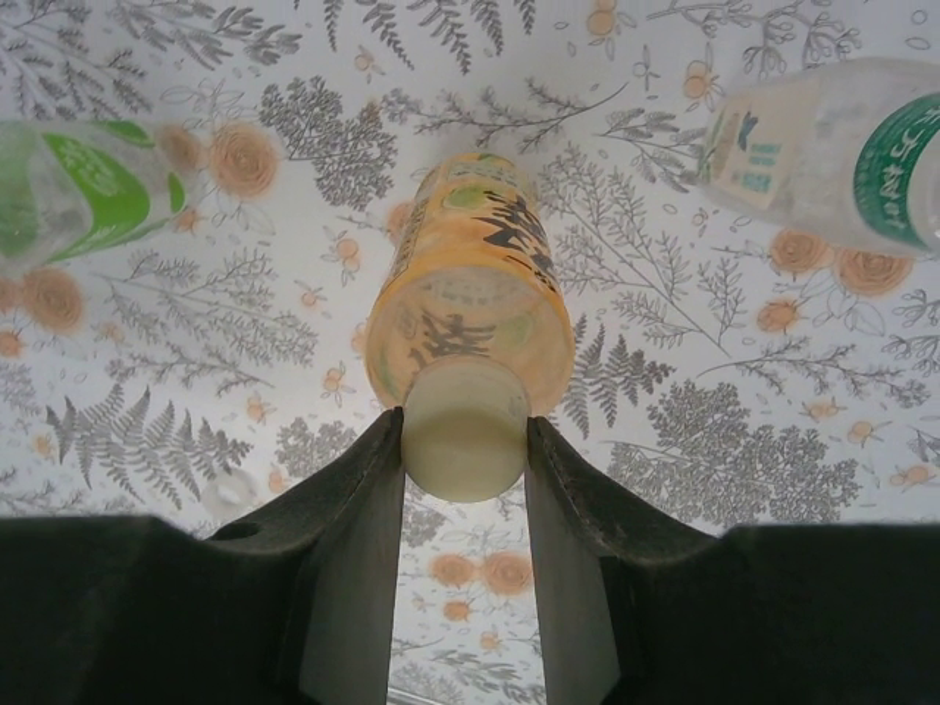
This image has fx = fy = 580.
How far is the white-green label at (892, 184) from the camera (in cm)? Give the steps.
Physical span ≈ 3.5 cm
Opposite edges: (887, 237), (901, 107)
Span in pixels = √((901 - 887)² + (237 - 107)²) = 131 px
Distance from the camera = focal length × physical span / span in pixels = 580 × 3.5 / 131 = 15.5 cm
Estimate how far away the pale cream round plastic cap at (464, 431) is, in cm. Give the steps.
Physical span ≈ 3.6 cm
Opposite edges: (463, 501), (467, 359)
Span in pixels = √((467 - 463)² + (501 - 359)²) = 142 px
Distance from the camera = focal length × physical span / span in pixels = 580 × 3.6 / 142 = 14.7 cm
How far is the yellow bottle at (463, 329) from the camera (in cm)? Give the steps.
Physical span ≈ 5.8 cm
Opposite edges: (366, 356), (563, 302)
Span in pixels = √((563 - 366)² + (356 - 302)²) = 204 px
Distance from the camera = focal length × physical span / span in pixels = 580 × 5.8 / 204 = 16.5 cm
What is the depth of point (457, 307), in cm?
15.9
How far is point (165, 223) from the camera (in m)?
0.331
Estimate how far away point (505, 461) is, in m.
0.140
